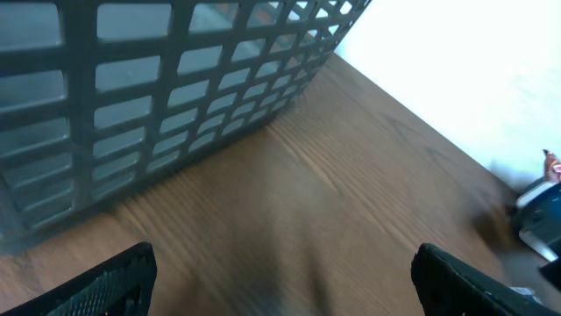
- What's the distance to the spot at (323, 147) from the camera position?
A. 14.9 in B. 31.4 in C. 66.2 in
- A.
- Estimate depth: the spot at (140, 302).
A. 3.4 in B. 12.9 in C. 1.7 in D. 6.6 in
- A.
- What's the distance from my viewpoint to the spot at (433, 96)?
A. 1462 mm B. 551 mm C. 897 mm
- B.
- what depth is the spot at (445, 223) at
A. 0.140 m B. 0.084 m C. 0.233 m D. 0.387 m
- D.
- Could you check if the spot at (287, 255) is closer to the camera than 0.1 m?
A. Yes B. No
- B.
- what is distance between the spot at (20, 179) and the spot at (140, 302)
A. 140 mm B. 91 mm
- B.
